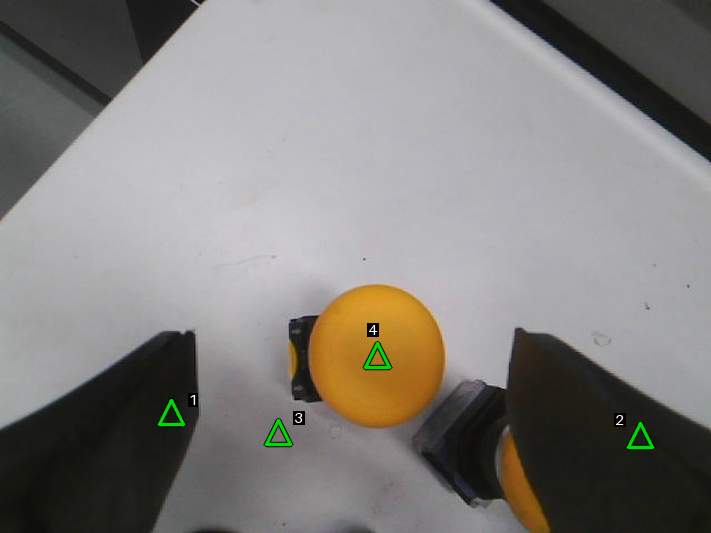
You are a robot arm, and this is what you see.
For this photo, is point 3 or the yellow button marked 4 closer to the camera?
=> yellow button marked 4
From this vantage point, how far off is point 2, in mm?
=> 75
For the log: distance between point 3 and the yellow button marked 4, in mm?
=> 79
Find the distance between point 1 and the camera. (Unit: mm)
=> 100
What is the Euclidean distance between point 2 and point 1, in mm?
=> 77
